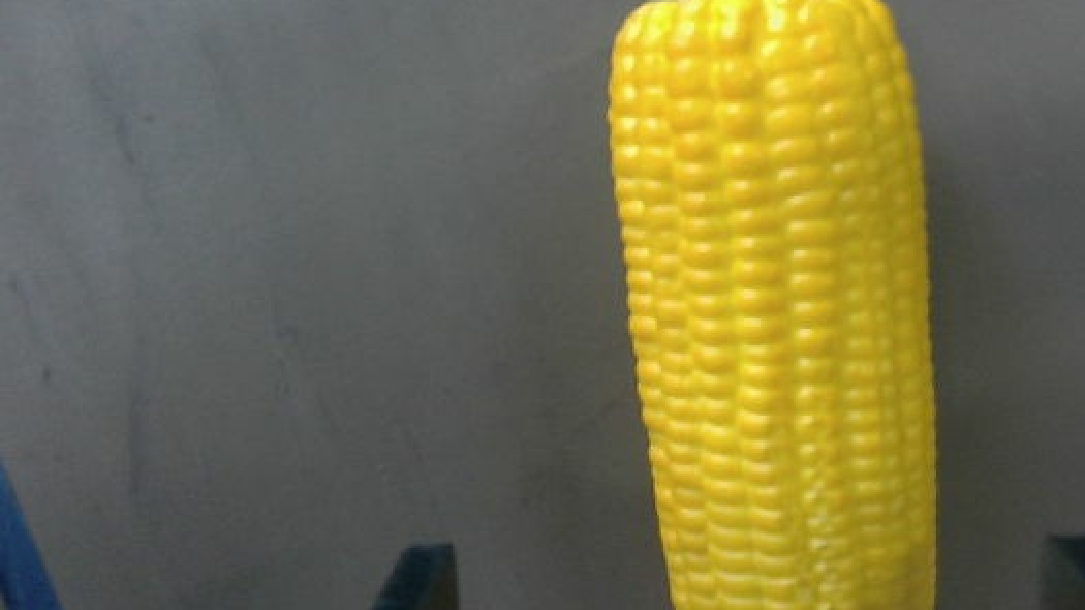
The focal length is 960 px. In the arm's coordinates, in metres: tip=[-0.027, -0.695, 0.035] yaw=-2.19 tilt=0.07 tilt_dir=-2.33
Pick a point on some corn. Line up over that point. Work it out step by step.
Corn: at (765, 123)
Spot straight below the gripper: (740, 563)
Gap right in the image ≈ 0.002 m
Gap up in the image ≈ 0.074 m
Image right, in the arm's axes = (cos(yaw), sin(yaw)) = (cos(-2.19), sin(-2.19)) = (-0.580, -0.814)
Image up, in the arm's axes = (-sin(yaw), cos(yaw)) = (0.814, -0.580)
Move = gap right × image right + gap up × image up = 0.002 × (-0.580, -0.814) + 0.074 × (0.814, -0.580) = (0.059, -0.045) m
Target = tip + move = (-0.027, -0.695) + (0.059, -0.045) = (0.032, -0.740) m
Length of the move = √(0.059² + (-0.045)²) = 0.074 m
Lined up already (within 0.02 m)? 0.074 ≥ 0.02, so no
